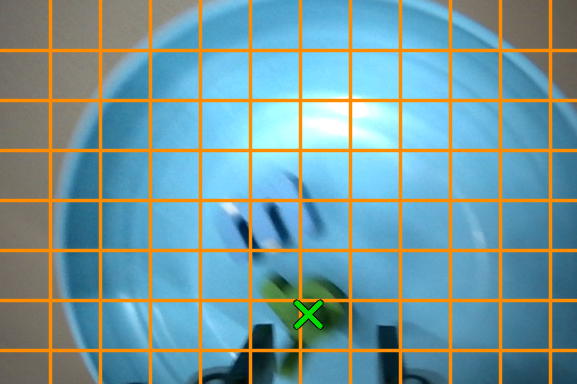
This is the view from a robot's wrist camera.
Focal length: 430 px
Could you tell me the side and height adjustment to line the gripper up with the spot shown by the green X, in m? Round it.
left 0.01 metres, then up 0.02 metres

